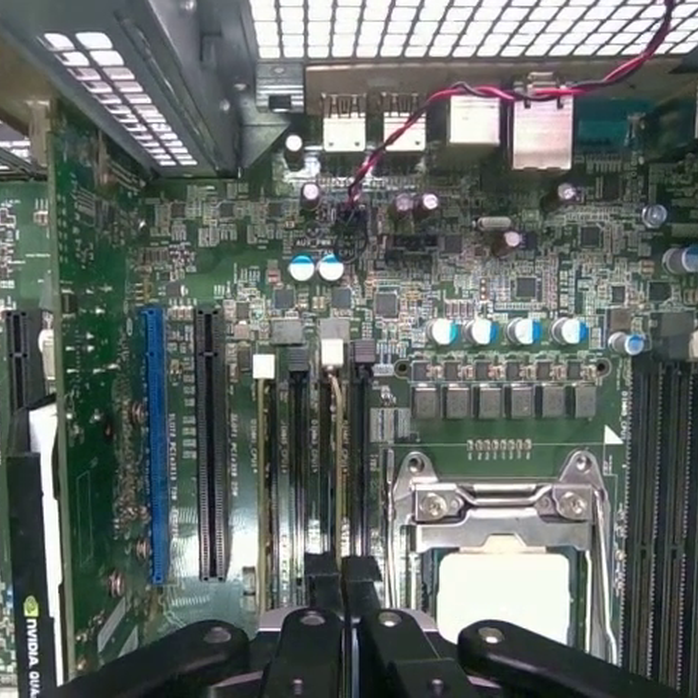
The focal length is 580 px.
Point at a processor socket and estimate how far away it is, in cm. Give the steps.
Location: (502, 569)
Opposite edges: (388, 553), (610, 555)
Size in pixels = √((610 - 388)² + (555 - 553)²) = 222 px
Real size ≈ 7.3 cm
Depth = focal length · real size / size in pixels = 580 · 7.3 / 222 = 19.1 cm
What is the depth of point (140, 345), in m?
0.175
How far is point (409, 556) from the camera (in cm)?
19.2
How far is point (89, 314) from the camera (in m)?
0.135
